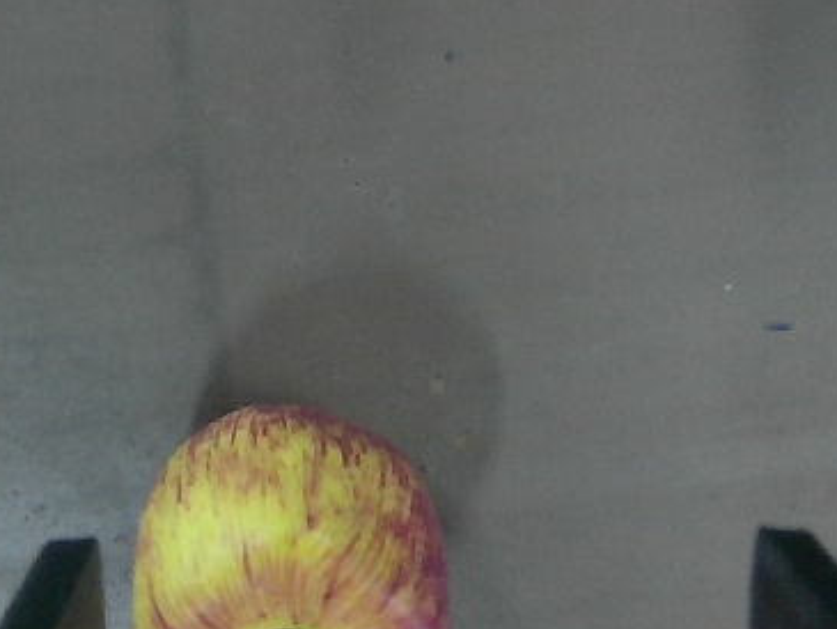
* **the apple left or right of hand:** left
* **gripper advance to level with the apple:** 2.9 centimeters
